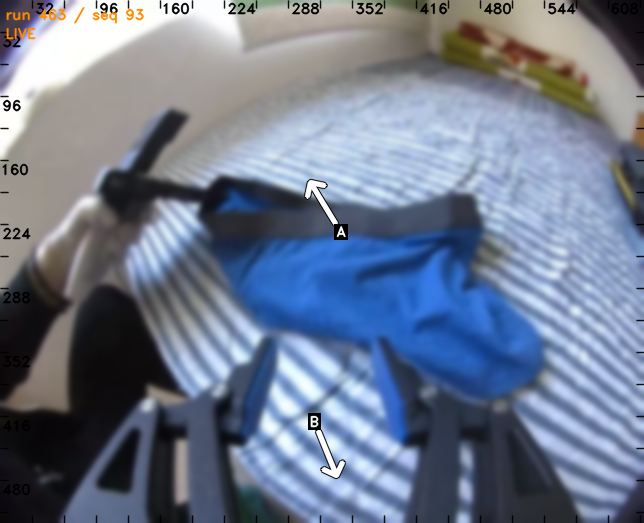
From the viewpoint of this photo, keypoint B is 14 centimetres away.
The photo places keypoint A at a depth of 32 centimetres.
